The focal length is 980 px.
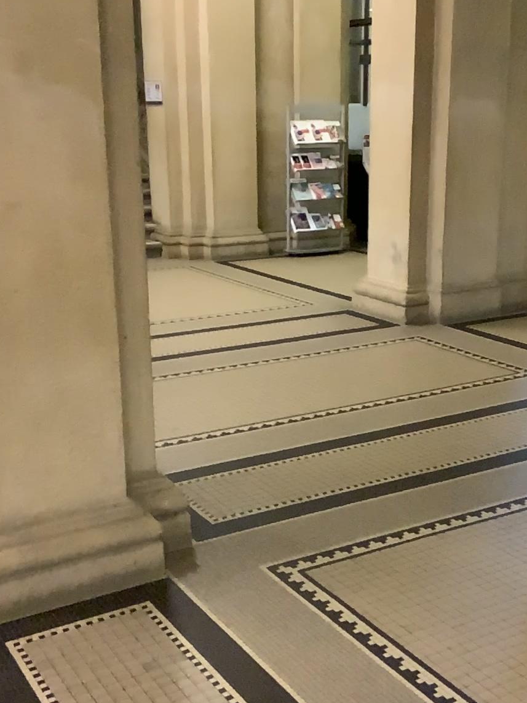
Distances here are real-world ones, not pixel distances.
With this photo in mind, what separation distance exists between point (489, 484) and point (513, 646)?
1340 mm

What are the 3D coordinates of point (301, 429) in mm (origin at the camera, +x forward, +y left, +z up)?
(4907, -188, -388)

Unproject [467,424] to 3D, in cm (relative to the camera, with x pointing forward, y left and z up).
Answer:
(495, -103, -37)

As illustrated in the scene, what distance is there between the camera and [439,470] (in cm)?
439

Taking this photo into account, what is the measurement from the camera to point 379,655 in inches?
115

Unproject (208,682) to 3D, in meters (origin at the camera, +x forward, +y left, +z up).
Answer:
(2.79, 0.16, -0.94)

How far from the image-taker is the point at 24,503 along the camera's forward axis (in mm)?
3271

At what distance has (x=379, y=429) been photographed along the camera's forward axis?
4.89 metres

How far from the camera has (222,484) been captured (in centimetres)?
427

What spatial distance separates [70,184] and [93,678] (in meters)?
1.51

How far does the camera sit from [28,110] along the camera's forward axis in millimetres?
3010

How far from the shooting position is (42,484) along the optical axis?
329cm

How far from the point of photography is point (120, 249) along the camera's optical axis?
11.2 feet

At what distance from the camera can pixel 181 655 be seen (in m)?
2.94
